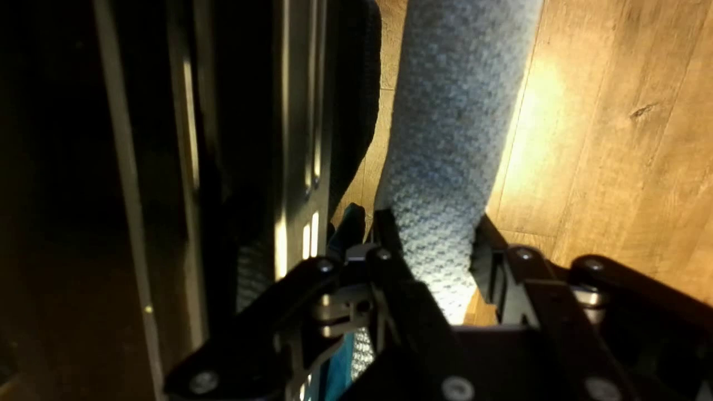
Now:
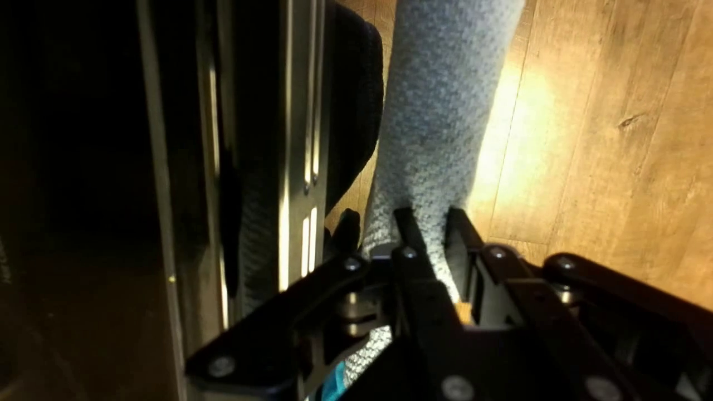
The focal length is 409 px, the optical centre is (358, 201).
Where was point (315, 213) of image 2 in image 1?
[316, 217]
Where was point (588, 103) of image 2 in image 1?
[600, 92]
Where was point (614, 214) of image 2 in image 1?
[623, 207]
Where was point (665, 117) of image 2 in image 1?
[679, 107]
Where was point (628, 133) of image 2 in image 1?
[640, 124]
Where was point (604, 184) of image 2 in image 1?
[614, 176]
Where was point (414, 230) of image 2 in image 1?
moved
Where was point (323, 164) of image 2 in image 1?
[326, 165]
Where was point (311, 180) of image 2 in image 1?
[311, 183]
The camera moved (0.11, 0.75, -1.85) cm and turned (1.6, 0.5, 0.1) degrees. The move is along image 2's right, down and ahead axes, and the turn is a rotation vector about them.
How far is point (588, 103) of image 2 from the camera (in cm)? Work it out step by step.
In image 1: (600, 92)
Lens distortion: small
Without the rotation = (600, 92) rotated by (-1.6, -0.5, -0.1) degrees = (593, 104)
Shift in x = 593 − 588 = 5 px, too small to triangulate
Depth by eye ≈ 91.6 cm
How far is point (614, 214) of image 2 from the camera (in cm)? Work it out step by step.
In image 1: (623, 207)
Lens distortion: small
Without the rotation = (623, 207) rotated by (-1.6, -0.5, -0.1) degrees = (618, 218)
Shift in x = 618 − 614 = 4 px, too small to triangulate
Depth by eye ≈ 98.9 cm
